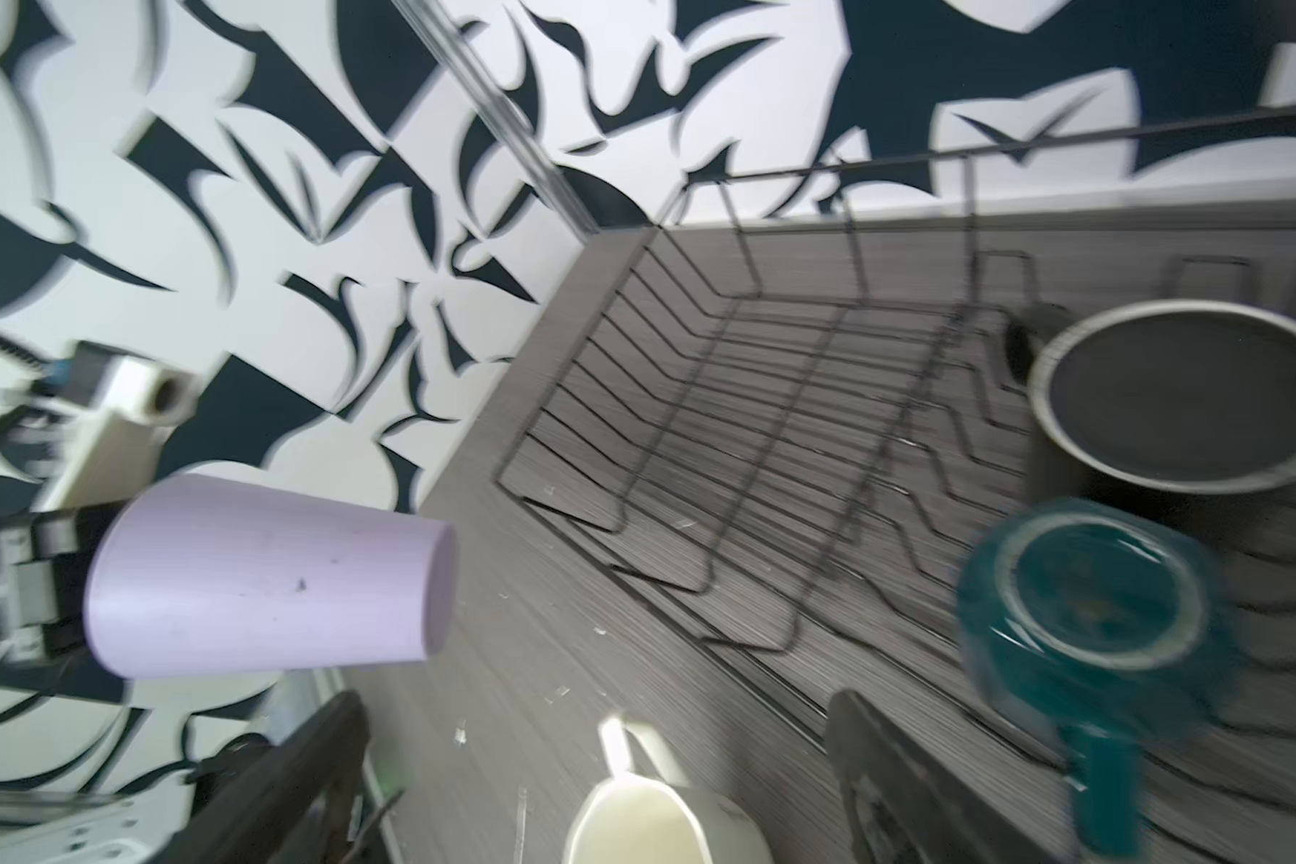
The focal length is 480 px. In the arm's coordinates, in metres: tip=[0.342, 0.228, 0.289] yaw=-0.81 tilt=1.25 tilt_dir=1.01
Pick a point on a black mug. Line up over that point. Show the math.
Black mug: at (1173, 391)
Spot straight below the gripper: (902, 822)
Gap right in the picture ~ 0.161 m
Gap up in the picture ~ 0.113 m
Picture right, in the arm's axes = (cos(yaw), sin(yaw)) = (cos(-0.81), sin(-0.81)) = (0.689, -0.724)
Picture up, in the arm's axes = (-sin(yaw), cos(yaw)) = (0.724, 0.689)
Move = gap right * picture right + gap up * picture up = 0.161 * (0.689, -0.724) + 0.113 * (0.724, 0.689) = (0.193, -0.039) m
Target = tip + move = (0.342, 0.228) + (0.193, -0.039) = (0.535, 0.189) m
Length of the move = sqrt(0.193**2 + (-0.039)**2) = 0.197 m
Lined up to begin with (within 0.02 m)? 0.197 >= 0.02, so no
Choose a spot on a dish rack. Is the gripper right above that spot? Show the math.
Dish rack: at (770, 442)
Spot straight below the gripper: (902, 822)
Gap right in the picture ~ -0.013 m
Gap up in the picture ~ 0.244 m
Picture right, in the arm's axes = (cos(yaw), sin(yaw)) = (cos(-0.81), sin(-0.81)) = (0.689, -0.724)
Picture up, in the arm's axes = (-sin(yaw), cos(yaw)) = (0.724, 0.689)
Move = gap right * picture right + gap up * picture up = -0.013 * (0.689, -0.724) + 0.244 * (0.724, 0.689) = (0.168, 0.178) m
Target = tip + move = (0.342, 0.228) + (0.168, 0.178) = (0.510, 0.406) m
Length of the move = sqrt(0.168**2 + 0.178**2) = 0.245 m
Lined up (within 0.02 m)? 0.245 >= 0.02, so no
